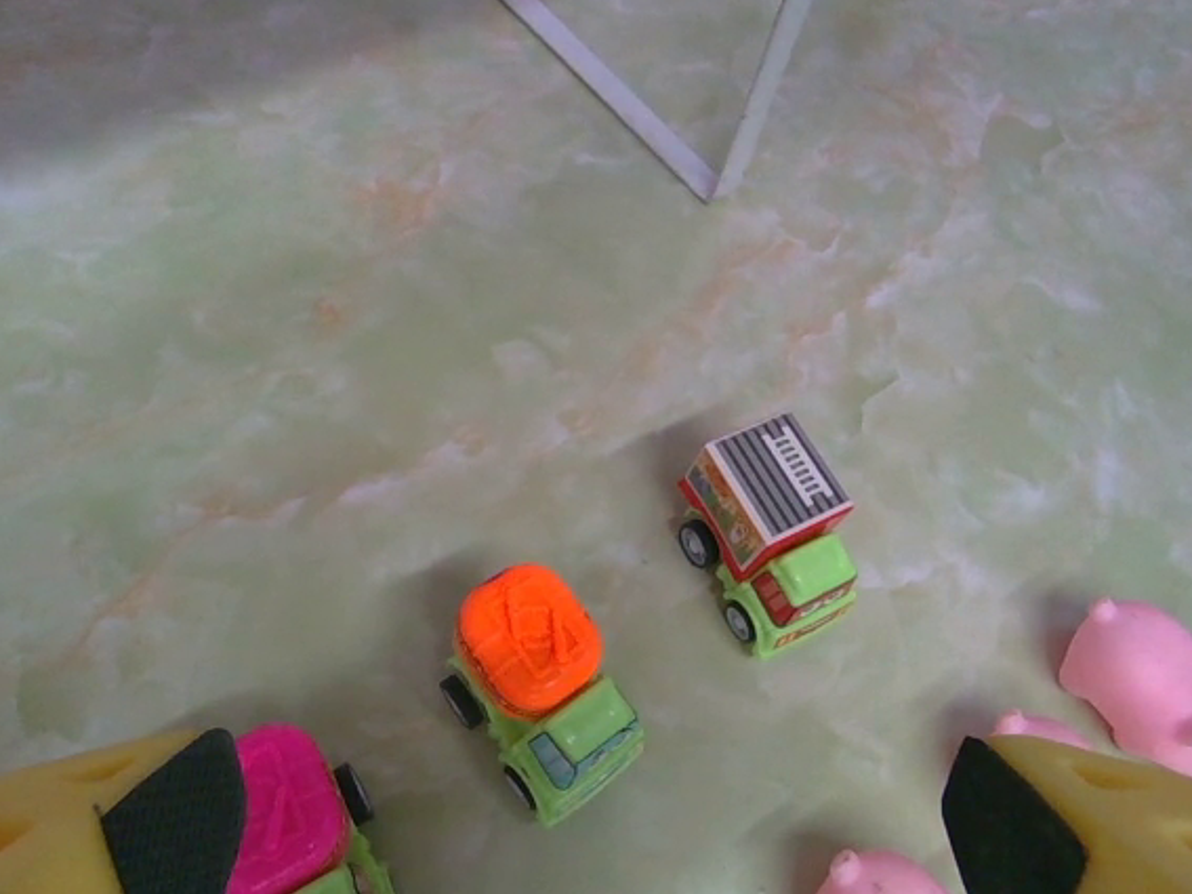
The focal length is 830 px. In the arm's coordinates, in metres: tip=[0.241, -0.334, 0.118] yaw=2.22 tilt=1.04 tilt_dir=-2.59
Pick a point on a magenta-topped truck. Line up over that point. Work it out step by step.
Magenta-topped truck: pixel (305, 855)
Going straight down, the gripper lands at: (522, 827)
Error right in the image ≈ -0.041 m
Error up in the image ≈ -0.009 m
Image right, in the arm's axes = (cos(yaw), sin(yaw)) = (cos(2.22), sin(2.22)) = (-0.605, 0.797)
Image up, in the arm's axes = (-sin(yaw), cos(yaw)) = (-0.797, -0.605)
Move = error right · image right + error up · image up = -0.041 · (-0.605, 0.797) + (-0.009) · (-0.797, -0.605) = (0.032, -0.027) m
Target = tip + move = (0.241, -0.334) + (0.032, -0.027) = (0.273, -0.361) m
Distance to move = √(0.032² + (-0.027)²) = 0.042 m
Already lined up (within 0.02 m)? 0.042 ≥ 0.02, so no
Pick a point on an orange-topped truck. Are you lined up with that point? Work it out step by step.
Orange-topped truck: pixel (539, 686)
Going straight down, the gripper lands at: (522, 827)
Error right in the image ≈ 0.000 m
Error up in the image ≈ 0.023 m
Image right, in the arm's axes = (cos(yaw), sin(yaw)) = (cos(2.22), sin(2.22)) = (-0.605, 0.797)
Image up, in the arm's axes = (-sin(yaw), cos(yaw)) = (-0.797, -0.605)
Move = error right · image right + error up · image up = 0.000 · (-0.605, 0.797) + 0.023 · (-0.797, -0.605) = (-0.018, -0.014) m
Target = tip + move = (0.241, -0.334) + (-0.018, -0.014) = (0.223, -0.348) m
Distance to move = √((-0.018)² + (-0.014)²) = 0.023 m
Lined up (within 0.02 m)? 0.023 ≥ 0.02, so no
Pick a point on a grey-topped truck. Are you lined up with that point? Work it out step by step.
Grey-topped truck: pixel (768, 526)
Going straight down, the gripper lands at: (522, 827)
Error right in the image ≈ 0.049 m
Error up in the image ≈ 0.061 m
Image right, in the arm's axes = (cos(yaw), sin(yaw)) = (cos(2.22), sin(2.22)) = (-0.605, 0.797)
Image up, in the arm's axes = (-sin(yaw), cos(yaw)) = (-0.797, -0.605)
Move = error right · image right + error up · image up = 0.049 · (-0.605, 0.797) + 0.061 · (-0.797, -0.605) = (-0.078, 0.002) m
Target = tip + move = (0.241, -0.334) + (-0.078, 0.002) = (0.163, -0.332) m
Distance to move = √((-0.078)² + 0.002²) = 0.078 m
Lined up (within 0.02 m)? 0.078 ≥ 0.02, so no
